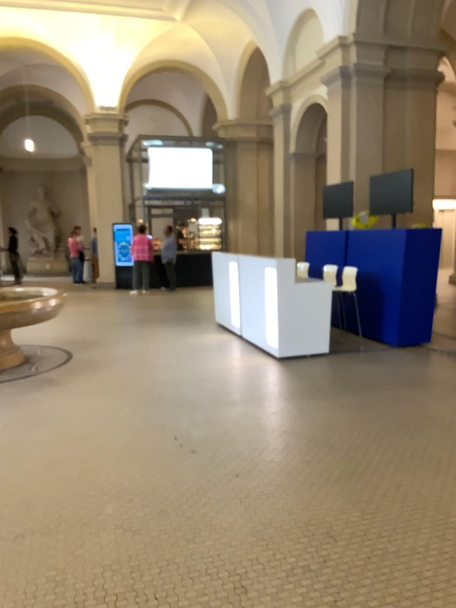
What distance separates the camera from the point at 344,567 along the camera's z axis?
2205 mm

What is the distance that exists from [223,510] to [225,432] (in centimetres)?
106

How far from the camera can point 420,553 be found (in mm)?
2301

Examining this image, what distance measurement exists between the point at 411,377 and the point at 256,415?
67.9 inches

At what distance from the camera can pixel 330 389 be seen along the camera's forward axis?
15.3ft

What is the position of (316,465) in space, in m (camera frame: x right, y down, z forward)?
(0.54, 1.01, 3.17)

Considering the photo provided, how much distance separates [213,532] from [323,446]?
1194 mm

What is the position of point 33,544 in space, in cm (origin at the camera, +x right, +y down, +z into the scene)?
(-93, 115, 244)

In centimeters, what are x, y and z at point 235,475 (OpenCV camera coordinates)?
(4, 104, 307)

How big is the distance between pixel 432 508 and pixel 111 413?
2.53 metres

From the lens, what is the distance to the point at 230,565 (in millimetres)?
2242

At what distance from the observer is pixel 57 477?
3.11 metres

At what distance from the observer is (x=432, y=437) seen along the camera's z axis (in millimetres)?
3551

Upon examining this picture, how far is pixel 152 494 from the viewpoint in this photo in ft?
9.44

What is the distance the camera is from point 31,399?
4586 millimetres

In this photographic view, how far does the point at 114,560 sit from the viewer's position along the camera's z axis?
2.29m
